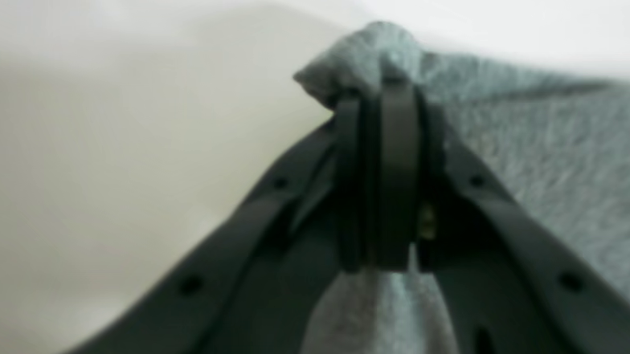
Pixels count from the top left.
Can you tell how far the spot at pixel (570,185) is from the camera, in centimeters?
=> 11.8 cm
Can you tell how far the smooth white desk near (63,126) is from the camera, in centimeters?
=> 14.0 cm
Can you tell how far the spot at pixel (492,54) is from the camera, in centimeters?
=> 12.1 cm
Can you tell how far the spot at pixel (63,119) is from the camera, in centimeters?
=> 14.0 cm
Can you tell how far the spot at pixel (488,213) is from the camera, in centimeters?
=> 7.3 cm
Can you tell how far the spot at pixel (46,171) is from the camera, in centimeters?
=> 14.2 cm
